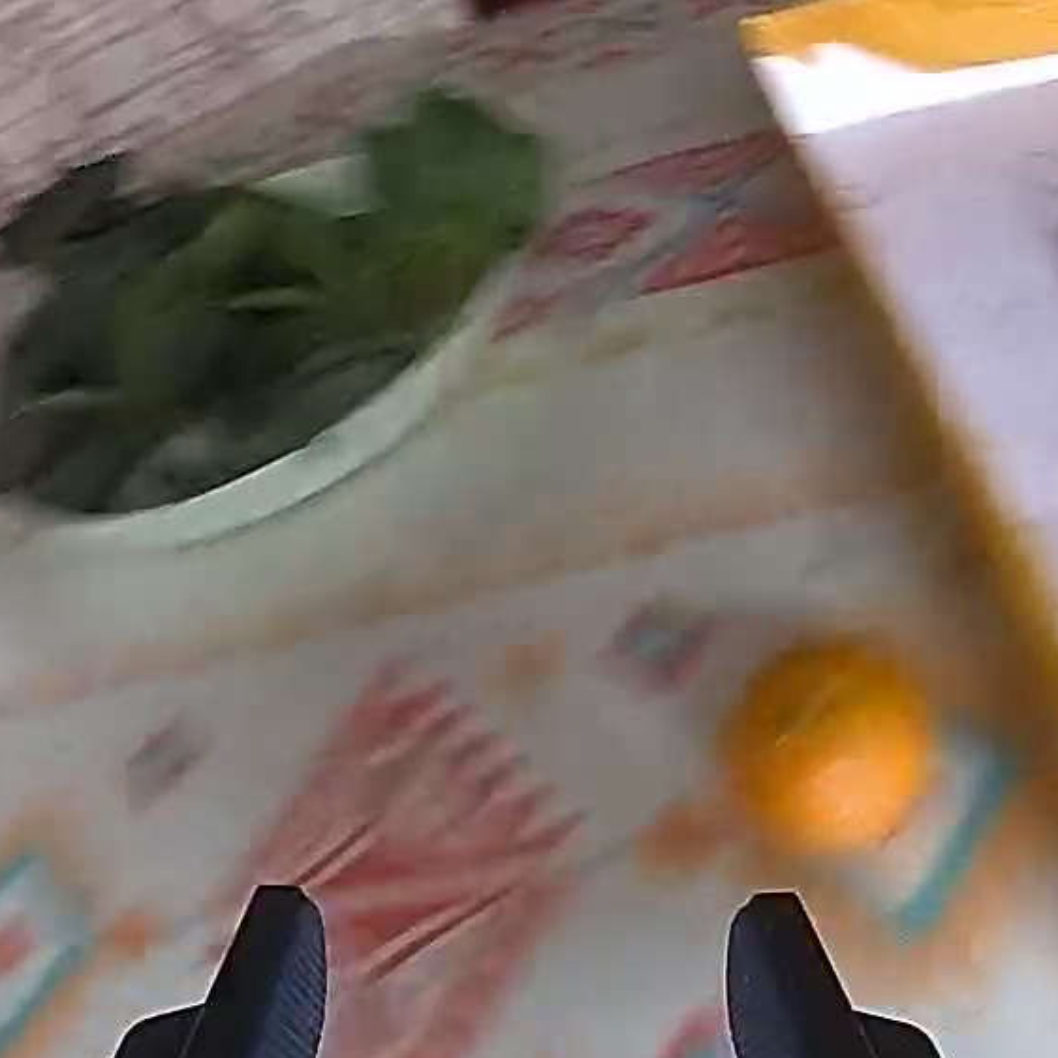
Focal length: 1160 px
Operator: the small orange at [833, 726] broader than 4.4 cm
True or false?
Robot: False.
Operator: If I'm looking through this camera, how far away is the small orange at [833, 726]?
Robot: 16.9 cm.
